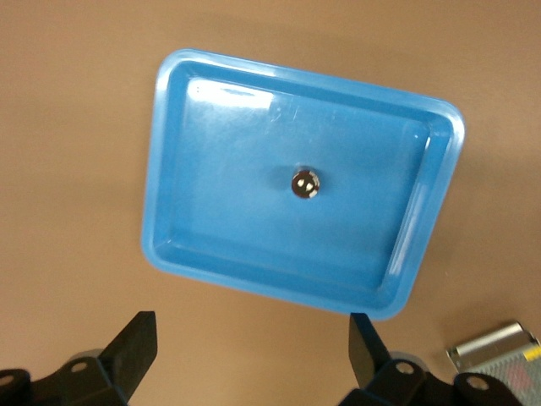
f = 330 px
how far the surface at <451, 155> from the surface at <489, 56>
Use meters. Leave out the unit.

0.113

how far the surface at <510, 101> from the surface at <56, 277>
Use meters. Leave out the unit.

0.623

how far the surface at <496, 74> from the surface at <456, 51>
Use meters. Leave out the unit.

0.050

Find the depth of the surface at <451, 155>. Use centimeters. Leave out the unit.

34.8

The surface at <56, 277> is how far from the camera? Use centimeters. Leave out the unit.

46.8

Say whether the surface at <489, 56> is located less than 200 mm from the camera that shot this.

no

